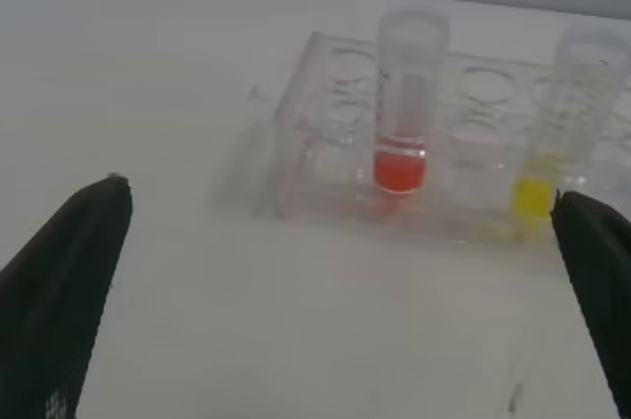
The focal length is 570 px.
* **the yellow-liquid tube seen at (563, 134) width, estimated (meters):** 0.028
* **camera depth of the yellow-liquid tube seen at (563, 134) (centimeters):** 25.6
